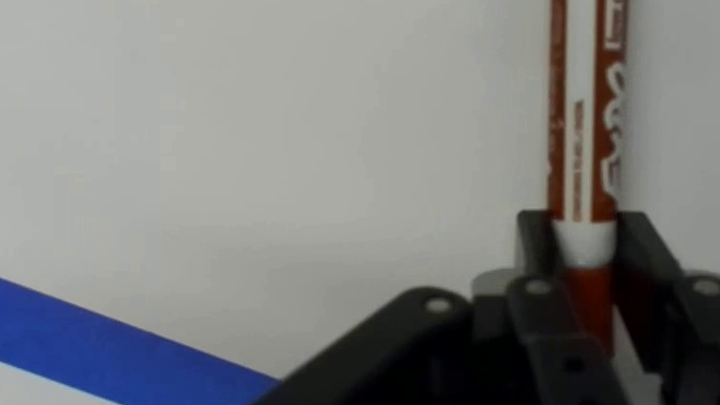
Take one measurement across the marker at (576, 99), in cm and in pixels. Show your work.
Real span: about 1.8 cm
Edge pixels: (547, 99), (626, 100)
Span in the image = sqrt((626 - 547)^2 + (100 - 99)^2) = 79 px
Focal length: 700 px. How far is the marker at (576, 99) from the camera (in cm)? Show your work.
Depth = focal length * real span / span in the image = 700 * 1.8 / 79 = 15.9 cm
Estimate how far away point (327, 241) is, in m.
0.178
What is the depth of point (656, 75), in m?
0.168
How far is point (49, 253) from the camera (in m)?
0.180
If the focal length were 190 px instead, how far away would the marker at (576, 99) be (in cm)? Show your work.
Depth = focal length * real span / span in the image = 190 * 1.8 / 79 = 4.3 cm
